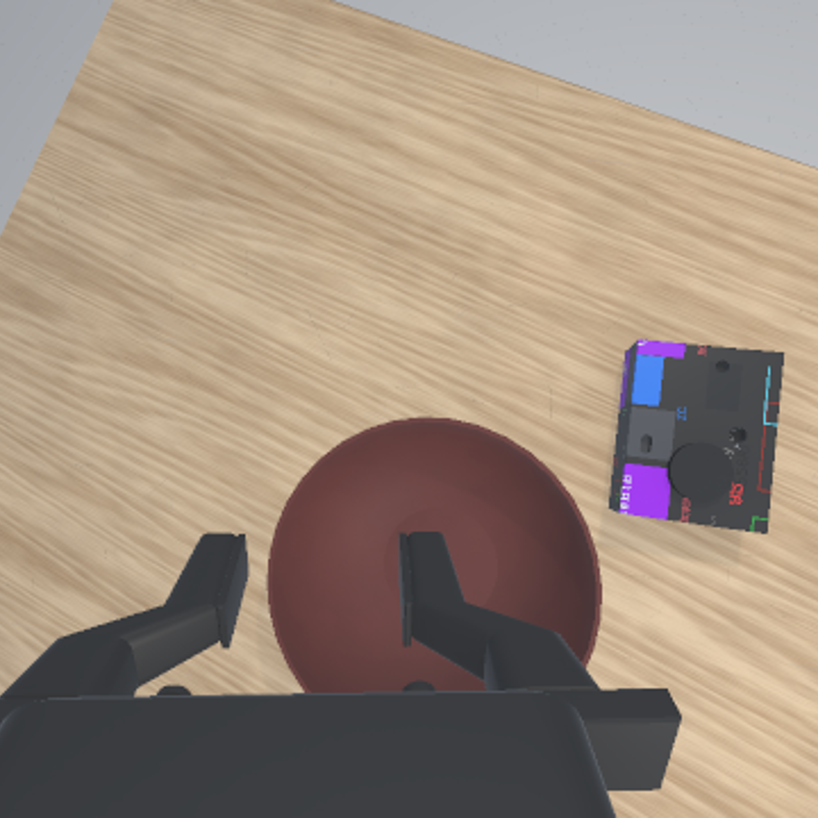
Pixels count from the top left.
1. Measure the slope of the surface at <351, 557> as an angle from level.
37°
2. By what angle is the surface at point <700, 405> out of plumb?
90°
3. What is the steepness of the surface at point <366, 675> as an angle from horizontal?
56°
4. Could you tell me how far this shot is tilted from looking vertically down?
10°
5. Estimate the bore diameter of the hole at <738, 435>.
1 cm
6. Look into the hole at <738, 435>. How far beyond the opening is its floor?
1 cm
